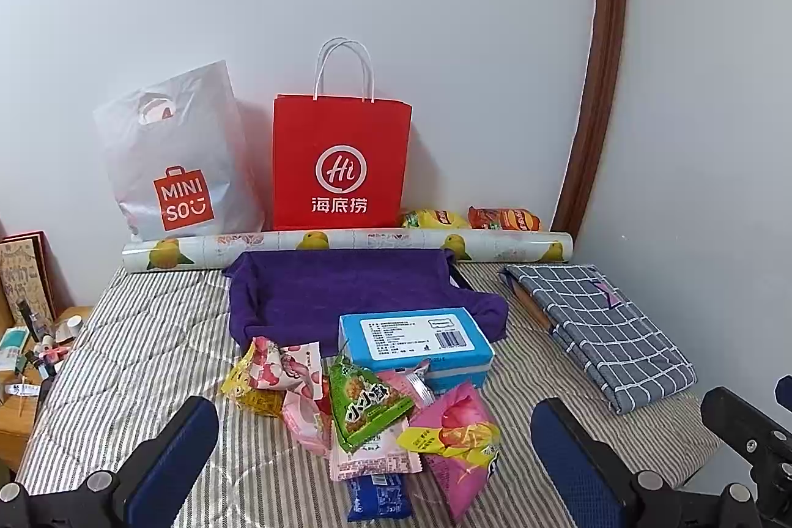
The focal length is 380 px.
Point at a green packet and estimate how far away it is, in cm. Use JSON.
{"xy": [367, 401], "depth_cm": 30.3}
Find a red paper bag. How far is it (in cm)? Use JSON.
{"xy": [342, 168], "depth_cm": 60.2}
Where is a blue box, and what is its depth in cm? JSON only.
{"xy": [416, 345], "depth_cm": 38.7}
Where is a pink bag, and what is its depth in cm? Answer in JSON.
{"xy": [458, 446], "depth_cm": 28.6}
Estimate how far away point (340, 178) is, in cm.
61.0
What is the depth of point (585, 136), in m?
0.739
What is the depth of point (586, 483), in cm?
7.2
